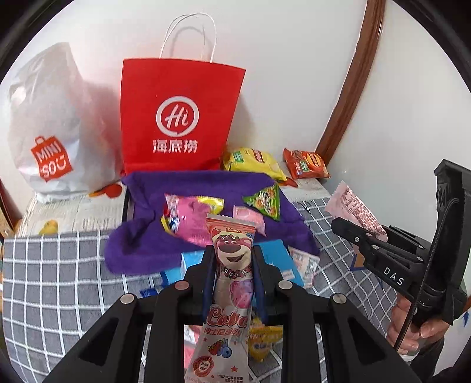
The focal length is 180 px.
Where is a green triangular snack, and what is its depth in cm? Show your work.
Location: (265, 201)
Endpoints: (259, 190), (272, 218)
Apparent span = sqrt((272 - 259)^2 + (218 - 190)^2) = 31 px
Physical span: about 6.1 cm
Depth = focal length * physical span / apparent span = 180 * 6.1 / 31 = 35.4 cm
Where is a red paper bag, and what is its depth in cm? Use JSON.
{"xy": [179, 105], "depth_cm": 29.2}
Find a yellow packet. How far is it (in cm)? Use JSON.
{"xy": [244, 158], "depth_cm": 46.7}
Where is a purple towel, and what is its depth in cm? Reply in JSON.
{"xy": [139, 246], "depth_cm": 25.5}
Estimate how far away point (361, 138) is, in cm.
50.8
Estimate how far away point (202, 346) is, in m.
0.069
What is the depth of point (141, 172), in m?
0.342
